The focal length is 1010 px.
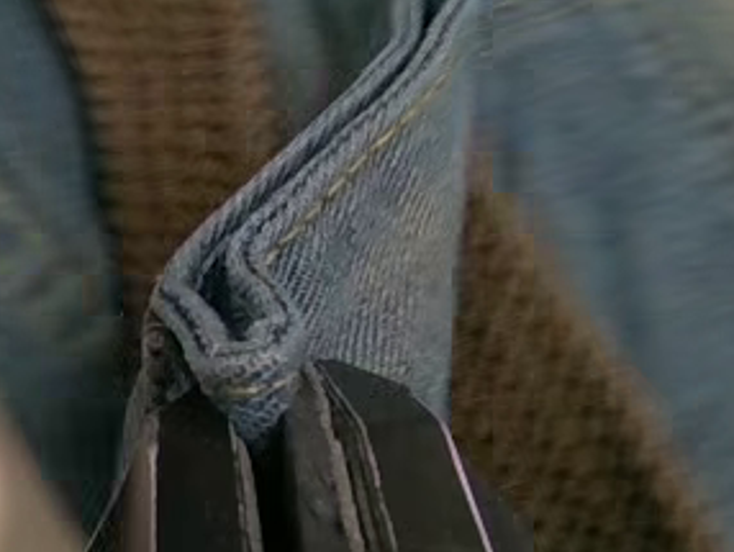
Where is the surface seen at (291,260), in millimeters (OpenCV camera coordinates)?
(-7, -1, 94)

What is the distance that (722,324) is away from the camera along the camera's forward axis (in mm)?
185

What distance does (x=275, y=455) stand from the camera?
7.5 centimetres

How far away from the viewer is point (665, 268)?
18.7 centimetres

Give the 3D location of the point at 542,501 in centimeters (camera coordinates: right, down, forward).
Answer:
(2.4, 3.1, 14.0)

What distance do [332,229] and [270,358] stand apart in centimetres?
2.7

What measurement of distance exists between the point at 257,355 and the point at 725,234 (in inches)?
5.51

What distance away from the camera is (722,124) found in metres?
0.209

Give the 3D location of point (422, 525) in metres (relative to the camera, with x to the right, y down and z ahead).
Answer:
(0.004, 0.017, 0.067)

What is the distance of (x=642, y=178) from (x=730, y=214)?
1.7 centimetres

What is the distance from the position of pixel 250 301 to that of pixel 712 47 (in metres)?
0.163

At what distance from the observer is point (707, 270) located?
190 mm

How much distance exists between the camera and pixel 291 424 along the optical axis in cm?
7.5

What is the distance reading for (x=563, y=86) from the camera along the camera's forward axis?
0.203 m

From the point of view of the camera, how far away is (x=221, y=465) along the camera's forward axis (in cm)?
7.0

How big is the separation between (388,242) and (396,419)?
0.039m

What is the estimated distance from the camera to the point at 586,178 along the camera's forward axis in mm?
193
